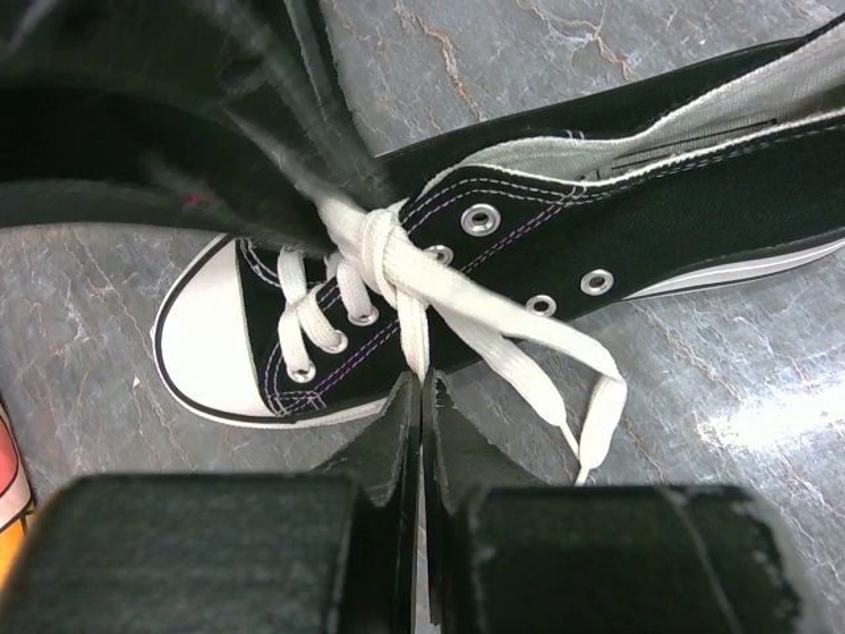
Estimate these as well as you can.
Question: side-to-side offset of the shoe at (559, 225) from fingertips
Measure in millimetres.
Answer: 35 mm right

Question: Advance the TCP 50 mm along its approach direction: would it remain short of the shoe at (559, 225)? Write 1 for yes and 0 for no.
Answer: 0

